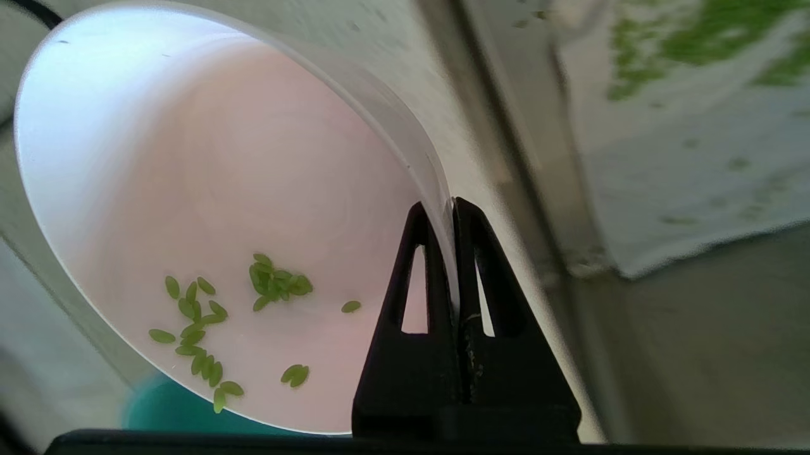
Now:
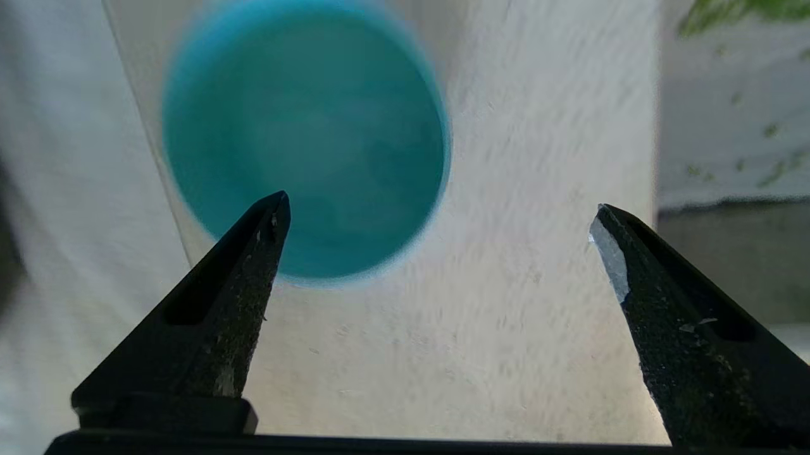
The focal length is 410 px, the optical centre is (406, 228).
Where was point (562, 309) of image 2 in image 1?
out of view
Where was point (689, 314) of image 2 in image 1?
on the gripper
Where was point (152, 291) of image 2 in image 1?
out of view
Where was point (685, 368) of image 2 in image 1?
on the gripper
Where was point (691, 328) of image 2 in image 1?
on the gripper
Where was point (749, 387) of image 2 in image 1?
on the gripper
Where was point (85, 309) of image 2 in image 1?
out of view
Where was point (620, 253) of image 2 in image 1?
on the gripper
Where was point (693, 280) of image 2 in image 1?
on the gripper
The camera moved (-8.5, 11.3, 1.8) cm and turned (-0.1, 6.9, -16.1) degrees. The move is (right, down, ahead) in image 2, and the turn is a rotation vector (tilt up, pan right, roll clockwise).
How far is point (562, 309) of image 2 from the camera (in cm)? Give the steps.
In image 1: out of view, so can't triangulate
Estimated depth: about 21.7 cm
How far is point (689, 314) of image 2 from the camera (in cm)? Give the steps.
In image 1: it moves with the camera, so can't triangulate
Estimated depth: about 7.8 cm
